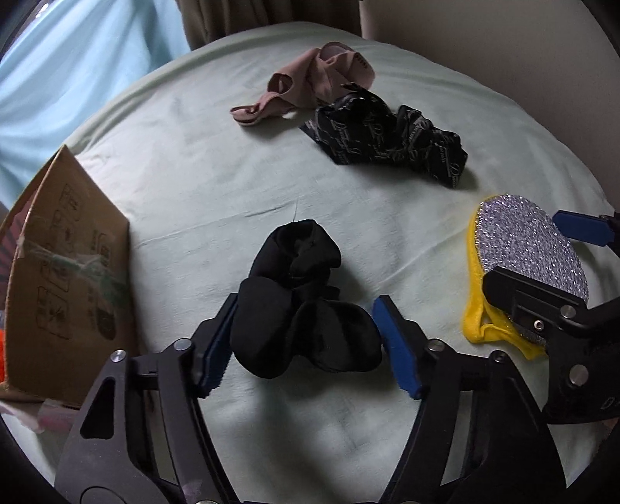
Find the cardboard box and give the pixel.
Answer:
(69,287)

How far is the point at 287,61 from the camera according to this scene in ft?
1.046

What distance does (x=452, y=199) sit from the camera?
0.458ft

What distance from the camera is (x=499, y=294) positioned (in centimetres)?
7.8

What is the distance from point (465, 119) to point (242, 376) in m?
0.284

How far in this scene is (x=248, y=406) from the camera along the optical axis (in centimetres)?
9.2

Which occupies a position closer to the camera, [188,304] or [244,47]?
[188,304]

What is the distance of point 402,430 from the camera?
0.077 m

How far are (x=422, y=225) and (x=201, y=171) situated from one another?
17.7 cm

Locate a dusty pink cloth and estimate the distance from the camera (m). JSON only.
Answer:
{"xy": [317, 77], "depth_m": 0.186}

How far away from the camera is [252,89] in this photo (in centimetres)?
26.6

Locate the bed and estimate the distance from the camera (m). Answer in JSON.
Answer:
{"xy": [193, 163], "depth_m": 0.195}

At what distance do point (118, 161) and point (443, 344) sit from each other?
391 millimetres

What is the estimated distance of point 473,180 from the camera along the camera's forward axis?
0.145 meters

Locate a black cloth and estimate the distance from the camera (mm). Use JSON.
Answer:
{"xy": [388, 136], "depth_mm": 143}

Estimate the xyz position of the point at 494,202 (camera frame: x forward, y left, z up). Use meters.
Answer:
(0.114, -0.113, 0.022)

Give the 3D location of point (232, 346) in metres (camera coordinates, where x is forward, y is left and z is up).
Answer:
(0.084, 0.030, -0.042)

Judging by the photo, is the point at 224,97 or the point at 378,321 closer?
the point at 378,321

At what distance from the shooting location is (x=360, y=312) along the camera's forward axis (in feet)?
0.303

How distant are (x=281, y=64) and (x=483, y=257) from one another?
0.387 metres

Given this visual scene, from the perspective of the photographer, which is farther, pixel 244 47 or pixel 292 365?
pixel 244 47
